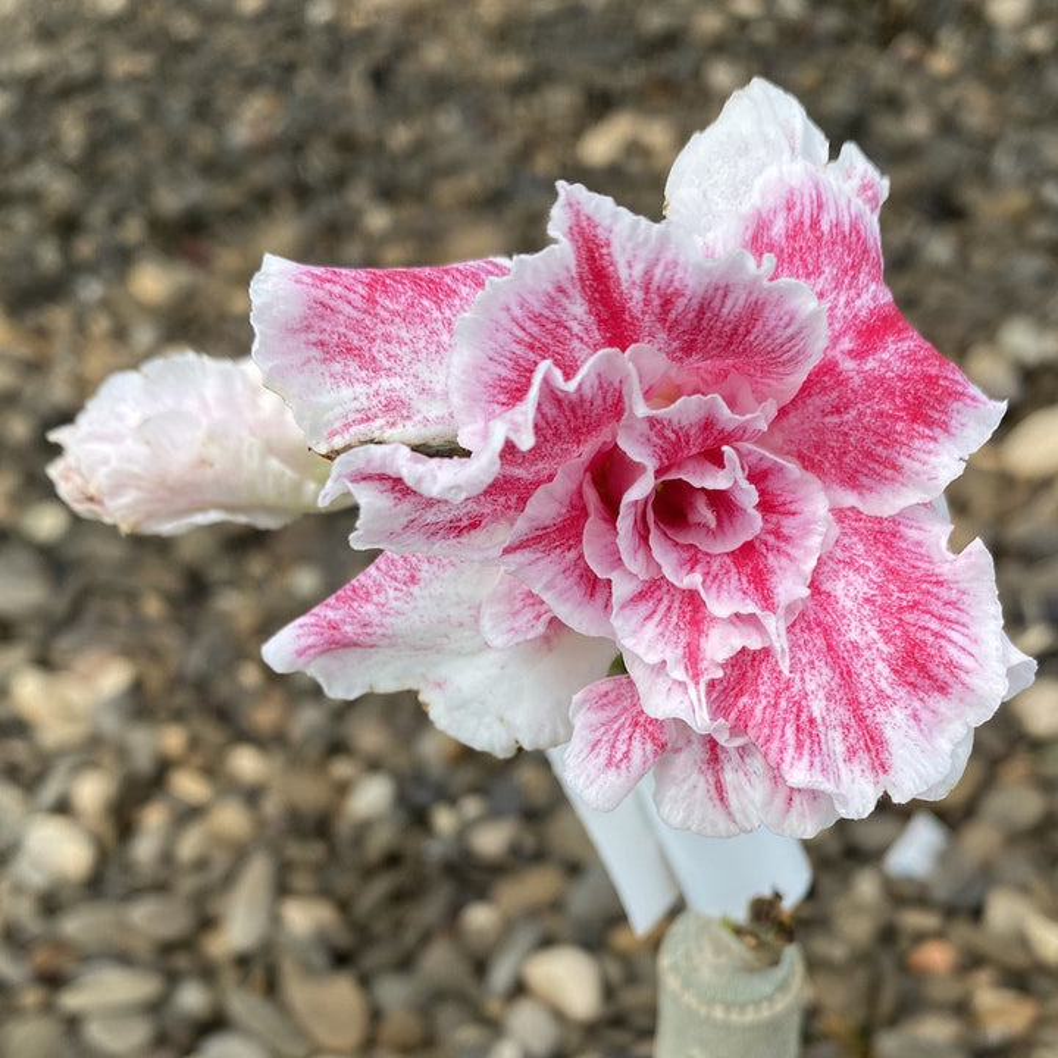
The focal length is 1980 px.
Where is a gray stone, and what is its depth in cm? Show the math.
Pixel: (110, 989)
Edges: (56, 998), (165, 982)
Size in pixels = √((165 - 56)² + (998 - 982)²) = 110 px
Real size ≈ 2.4 cm
Distance from the camera = focal length × real size / size in pixels = 1980 × 2.4 / 110 = 43.2 cm
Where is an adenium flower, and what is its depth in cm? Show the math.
Pixel: (656, 492)
Edges: (266, 265), (1008, 691)
Size in pixels = √((1008 - 266)² + (691 - 265)²) = 856 px
Real size ≈ 7.7 cm
Distance from the camera = focal length × real size / size in pixels = 1980 × 7.7 / 856 = 17.8 cm
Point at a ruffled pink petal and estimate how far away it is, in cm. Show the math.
Pixel: (634, 312)
Edges: (460, 321), (822, 315)
Size in pixels = √((822 - 460)² + (321 - 315)²) = 362 px
Real size ≈ 3.1 cm
Distance from the camera = focal length × real size / size in pixels = 1980 × 3.1 / 362 = 17.0 cm
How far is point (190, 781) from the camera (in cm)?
48.1
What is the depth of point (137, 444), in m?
0.22
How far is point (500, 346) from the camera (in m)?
0.17
